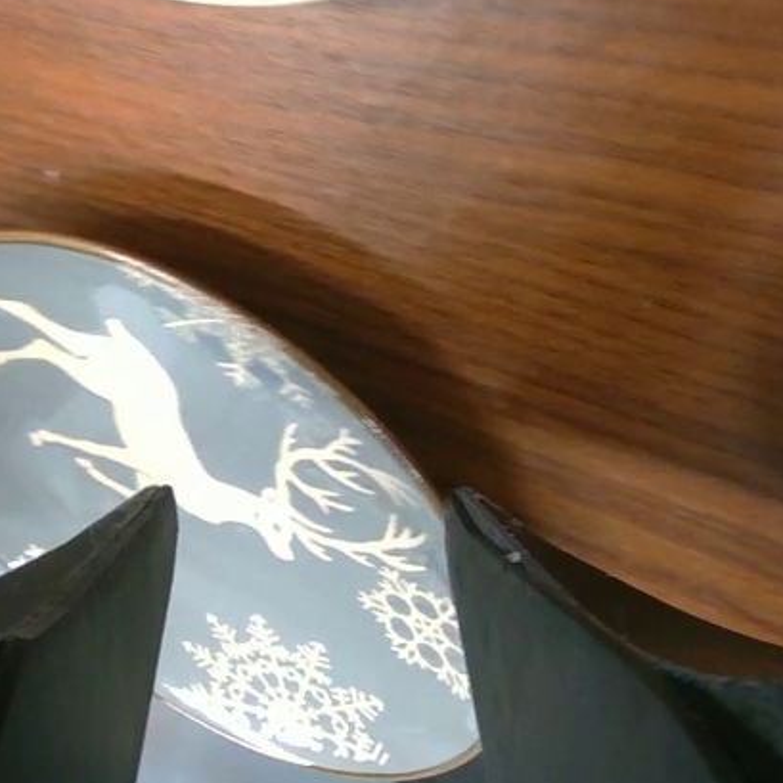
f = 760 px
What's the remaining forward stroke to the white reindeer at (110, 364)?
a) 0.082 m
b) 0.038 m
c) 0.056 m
c
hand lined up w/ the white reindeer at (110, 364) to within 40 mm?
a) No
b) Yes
a
